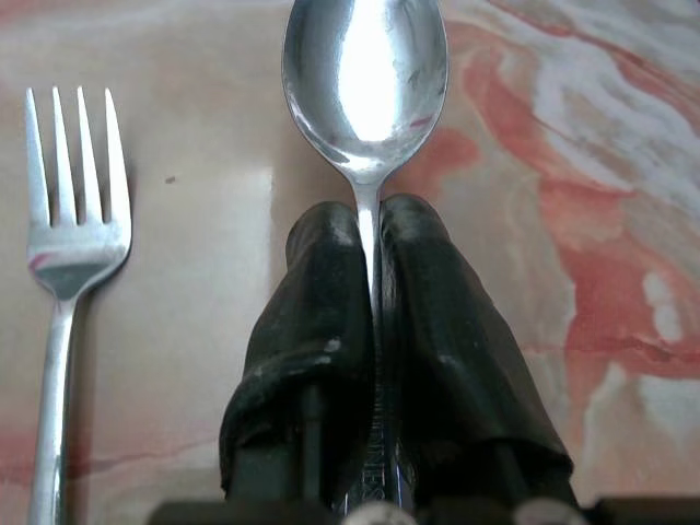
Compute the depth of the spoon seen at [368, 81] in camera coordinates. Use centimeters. about 10.9cm
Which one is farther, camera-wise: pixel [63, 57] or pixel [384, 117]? pixel [63, 57]
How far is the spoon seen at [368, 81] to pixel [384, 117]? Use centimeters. about 1.0cm
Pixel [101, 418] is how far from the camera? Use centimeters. about 9.3cm
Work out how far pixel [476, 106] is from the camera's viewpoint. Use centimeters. about 17.1cm
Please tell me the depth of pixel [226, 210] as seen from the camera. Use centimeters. about 12.4cm
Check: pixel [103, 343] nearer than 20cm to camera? yes
